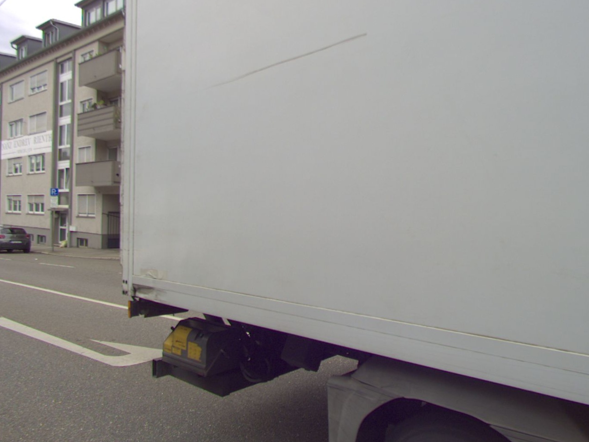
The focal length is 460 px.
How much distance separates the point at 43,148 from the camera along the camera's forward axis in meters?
31.3

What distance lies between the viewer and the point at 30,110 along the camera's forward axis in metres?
32.9

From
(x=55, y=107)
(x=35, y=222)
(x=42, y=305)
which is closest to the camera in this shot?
(x=42, y=305)

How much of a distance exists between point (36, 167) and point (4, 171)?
560 cm

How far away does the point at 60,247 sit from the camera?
28.9m

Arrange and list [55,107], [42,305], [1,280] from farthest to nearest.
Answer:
[55,107]
[1,280]
[42,305]

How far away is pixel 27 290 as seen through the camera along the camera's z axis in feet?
33.2

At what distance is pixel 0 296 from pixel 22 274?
16.0ft

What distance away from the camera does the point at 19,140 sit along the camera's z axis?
34.1 metres

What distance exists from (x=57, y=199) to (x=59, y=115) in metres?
7.24

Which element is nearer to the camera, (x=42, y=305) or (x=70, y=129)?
(x=42, y=305)

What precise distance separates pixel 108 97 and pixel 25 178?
35.3 m

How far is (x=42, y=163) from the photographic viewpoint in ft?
105

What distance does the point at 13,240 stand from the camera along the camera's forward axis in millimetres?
25365

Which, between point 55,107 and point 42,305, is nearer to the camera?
point 42,305

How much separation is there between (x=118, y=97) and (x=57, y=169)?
31.0 metres

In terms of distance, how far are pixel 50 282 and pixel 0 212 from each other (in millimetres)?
30260

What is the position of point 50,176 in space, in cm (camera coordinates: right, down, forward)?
(-1658, -290, 3047)

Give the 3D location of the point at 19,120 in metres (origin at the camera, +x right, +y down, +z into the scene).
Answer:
(-20.93, -7.22, 34.26)

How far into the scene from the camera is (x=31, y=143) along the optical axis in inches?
1290

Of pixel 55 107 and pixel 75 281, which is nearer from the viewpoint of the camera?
pixel 75 281

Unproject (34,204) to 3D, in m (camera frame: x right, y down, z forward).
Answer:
(-18.76, -1.13, 32.47)

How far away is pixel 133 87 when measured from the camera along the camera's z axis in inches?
113
